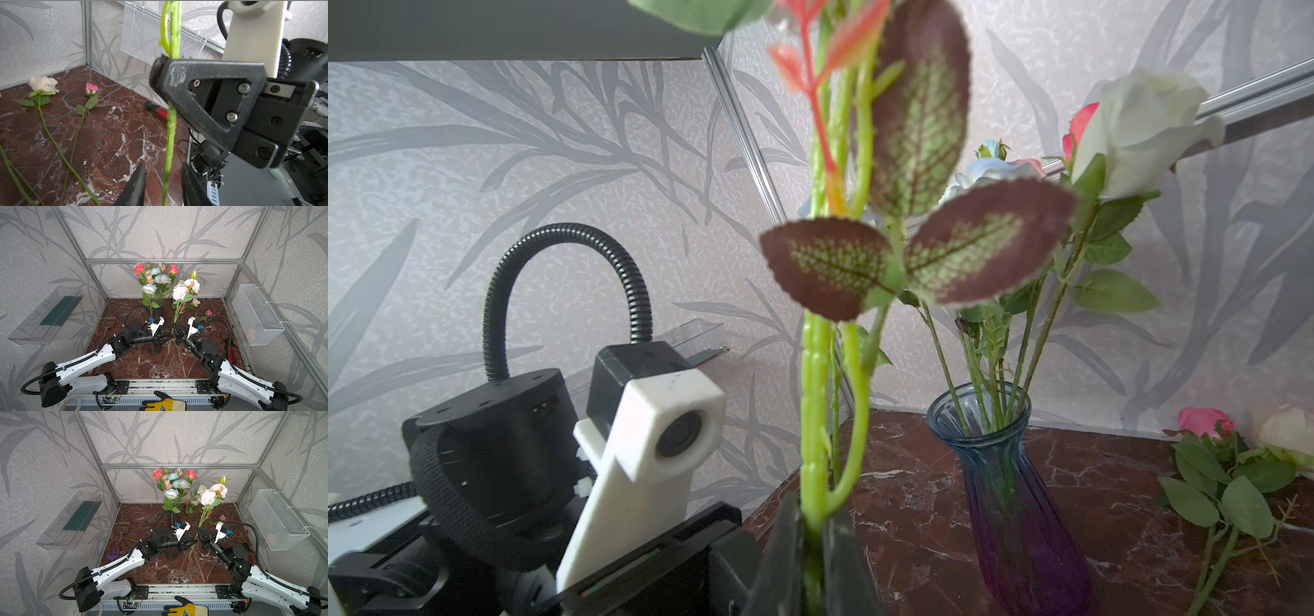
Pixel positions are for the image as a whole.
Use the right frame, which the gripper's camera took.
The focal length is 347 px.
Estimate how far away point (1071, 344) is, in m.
0.57
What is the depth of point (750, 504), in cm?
80.9
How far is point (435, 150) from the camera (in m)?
0.56
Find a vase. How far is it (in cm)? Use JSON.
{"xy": [1017, 480], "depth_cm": 34.6}
